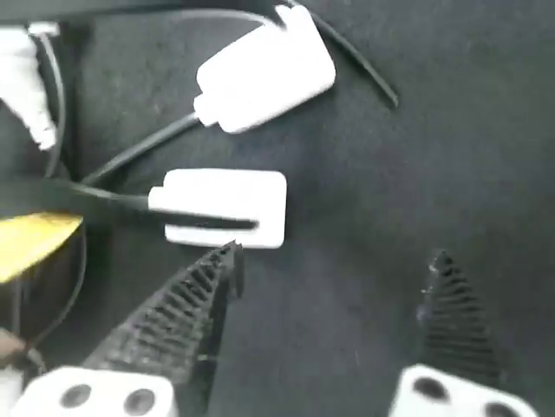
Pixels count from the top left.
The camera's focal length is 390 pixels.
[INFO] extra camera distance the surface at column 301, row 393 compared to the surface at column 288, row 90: 1.2 inches
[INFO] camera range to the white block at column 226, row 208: 6.6 inches
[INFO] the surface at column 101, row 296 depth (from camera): 7.5 inches
